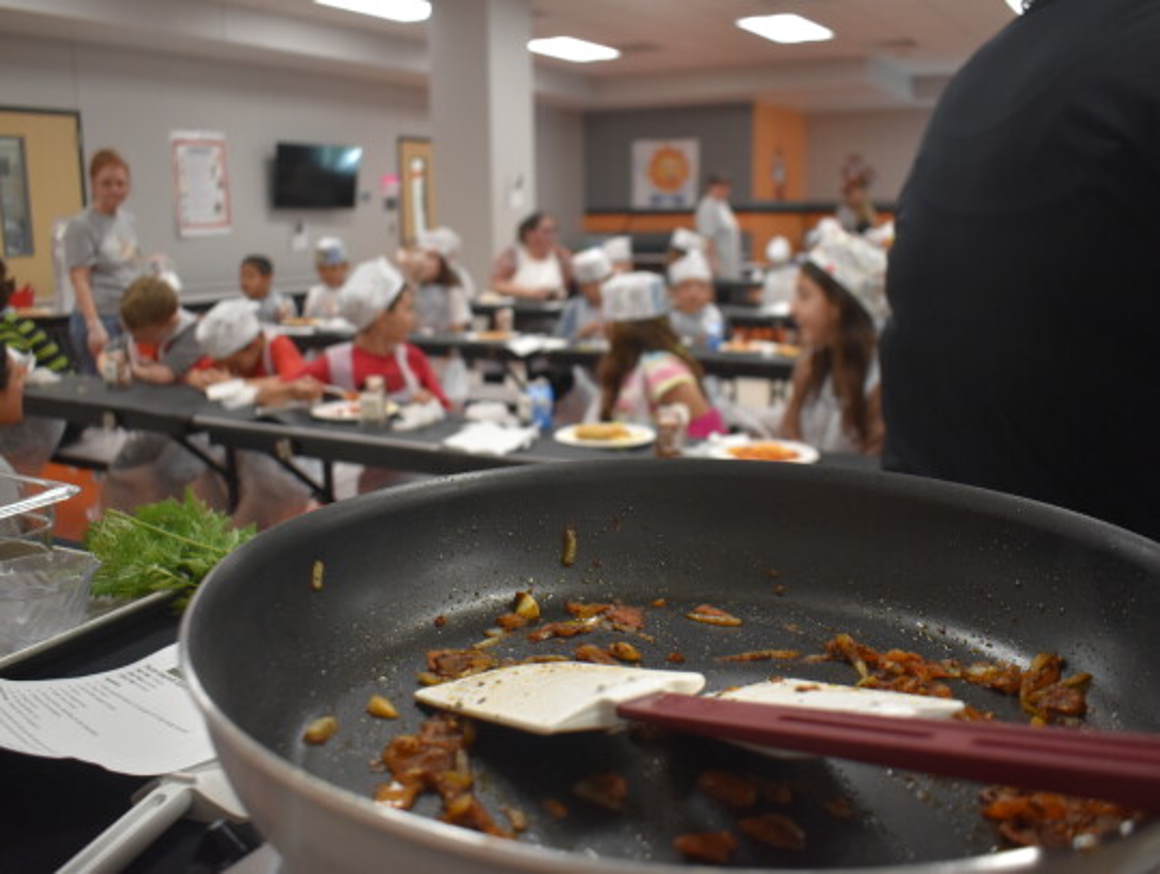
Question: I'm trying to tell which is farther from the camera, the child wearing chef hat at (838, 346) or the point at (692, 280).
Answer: point at (692, 280)

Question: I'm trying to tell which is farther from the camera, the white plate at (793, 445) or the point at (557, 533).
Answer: white plate at (793, 445)

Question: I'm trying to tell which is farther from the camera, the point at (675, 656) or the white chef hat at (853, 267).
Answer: white chef hat at (853, 267)

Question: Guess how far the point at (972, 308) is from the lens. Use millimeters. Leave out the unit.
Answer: 1939

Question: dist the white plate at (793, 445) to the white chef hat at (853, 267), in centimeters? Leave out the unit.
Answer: 56.9

